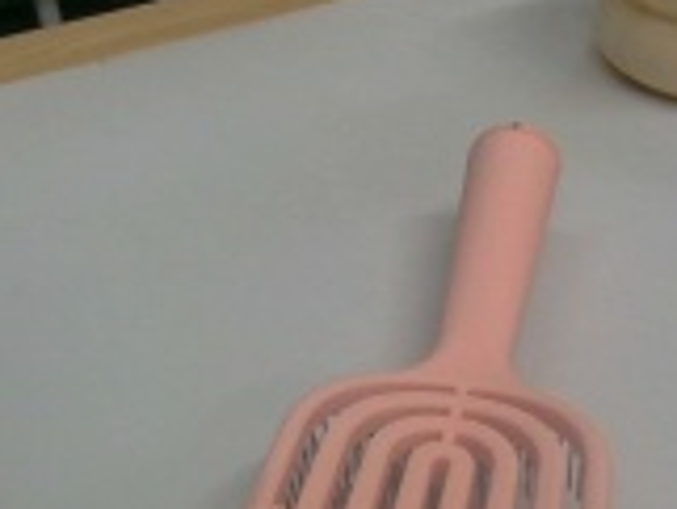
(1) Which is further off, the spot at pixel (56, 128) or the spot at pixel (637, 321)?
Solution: spot at pixel (56, 128)
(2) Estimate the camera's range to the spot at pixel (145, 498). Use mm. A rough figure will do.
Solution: 233
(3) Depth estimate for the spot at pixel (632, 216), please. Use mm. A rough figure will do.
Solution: 321
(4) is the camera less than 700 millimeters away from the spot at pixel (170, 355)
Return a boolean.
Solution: true
